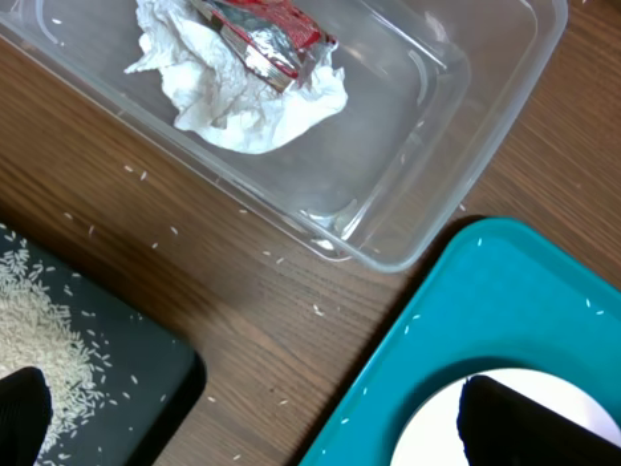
Homework: given the wrist camera view, must the robot's hand move up or down to point directly at the red-and-silver wrapper?
[A] down
[B] up
B
What distance is the tray near x=510, y=307 from the robot's fingertips?
[A] 0.472 m
[B] 0.683 m
[C] 0.990 m
[D] 0.325 m
D
Identify whether the red-and-silver wrapper is left or right of the gripper in the image.
[A] right
[B] left
A
Report the depth value at the red-and-silver wrapper.
[A] 0.176 m
[B] 0.267 m
B
